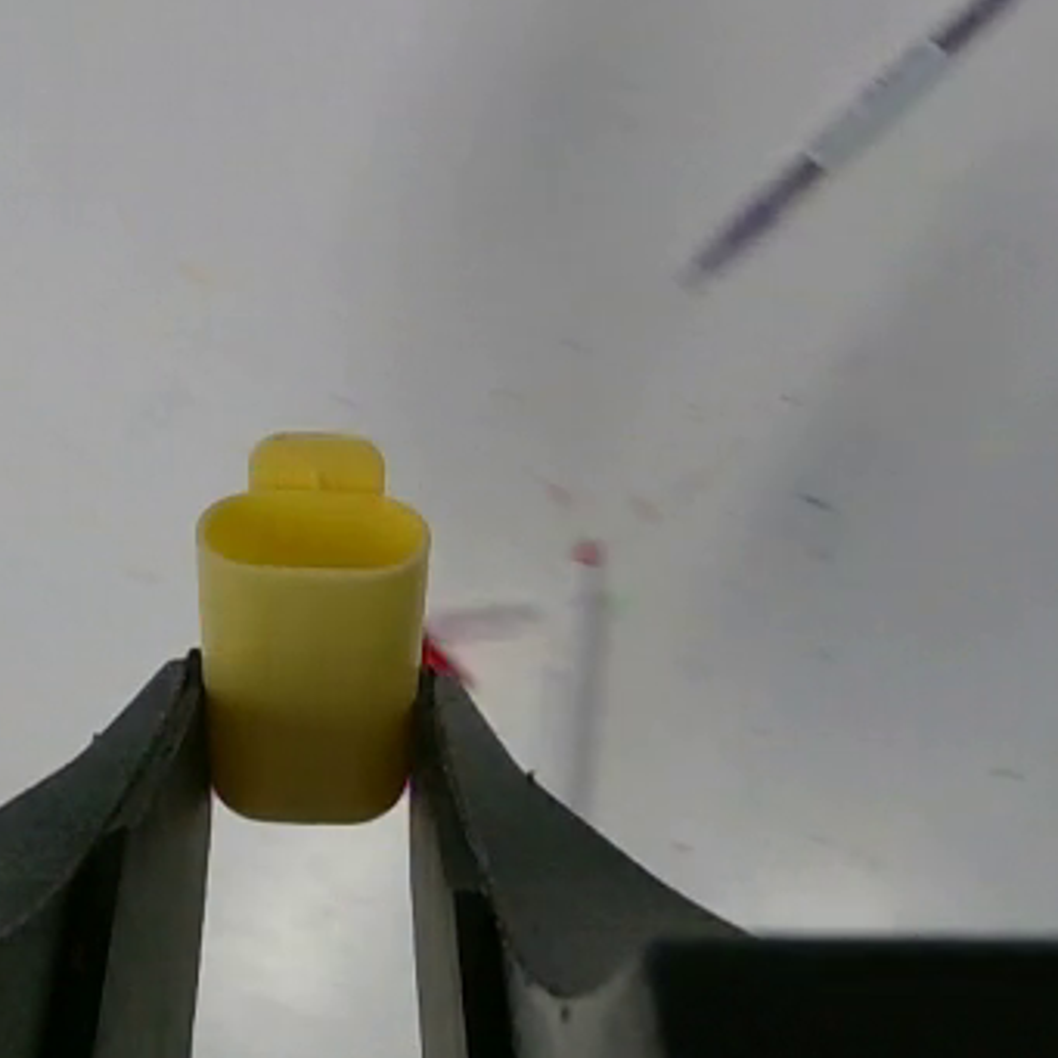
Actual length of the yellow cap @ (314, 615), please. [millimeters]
~44 mm
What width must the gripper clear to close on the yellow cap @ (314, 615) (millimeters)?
~24 mm
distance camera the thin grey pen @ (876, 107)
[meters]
~0.372 m
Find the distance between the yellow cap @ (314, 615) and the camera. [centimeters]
~12.3 cm
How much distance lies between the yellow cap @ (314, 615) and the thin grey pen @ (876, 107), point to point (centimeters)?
~33.0 cm
